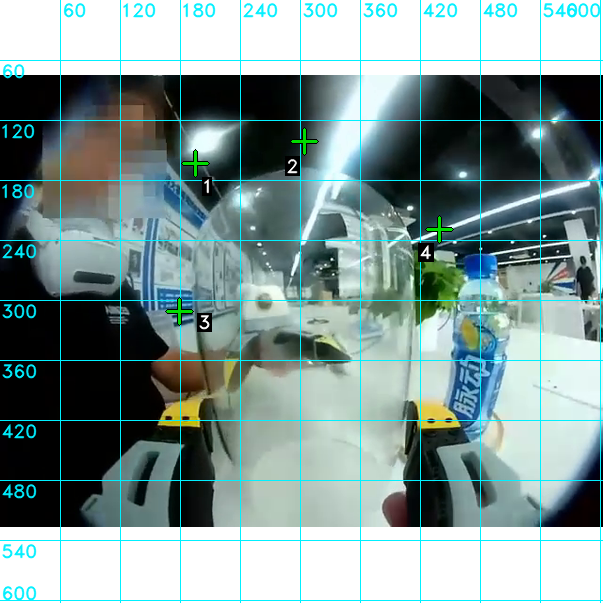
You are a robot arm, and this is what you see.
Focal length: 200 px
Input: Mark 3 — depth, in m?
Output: 2.0 meters
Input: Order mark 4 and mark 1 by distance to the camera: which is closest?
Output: Mark 1
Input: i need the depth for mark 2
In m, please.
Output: 1.8 meters
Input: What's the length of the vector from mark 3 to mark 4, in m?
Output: 5.0 meters
